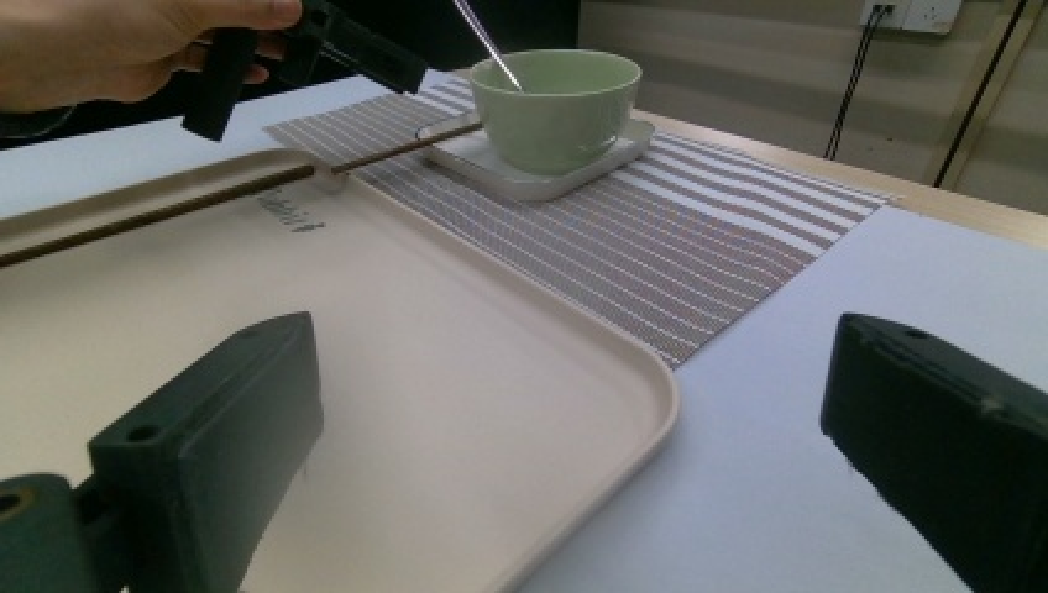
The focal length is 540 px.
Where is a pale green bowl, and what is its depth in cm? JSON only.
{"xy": [552, 127], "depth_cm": 34.3}
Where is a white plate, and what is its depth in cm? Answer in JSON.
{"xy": [495, 171], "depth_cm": 38.7}
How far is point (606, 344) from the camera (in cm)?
23.3
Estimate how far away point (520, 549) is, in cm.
16.7
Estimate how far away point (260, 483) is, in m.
0.070
